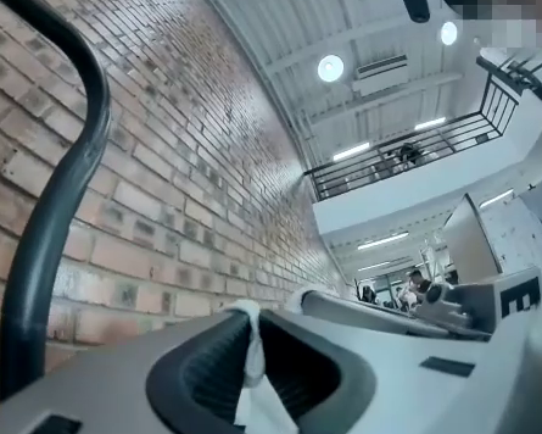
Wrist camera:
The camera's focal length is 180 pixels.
The depth gap between the cloth @ (253, 359) and the farther pixel (363, 200) is 3.0 m.
The depth gap between pixel (313, 301) and the farther pixel (224, 193) is 0.5 m.
The depth gap between pixel (147, 142) and the farther pixel (309, 159) is 5.1 m.
Seen from the camera, pixel (375, 154) lies at a depth of 3.5 m.
Straight-line distance, pixel (363, 200) to the cloth @ (253, 359): 3.4 m.
The camera is separated from pixel (385, 66) by 3.4 m.
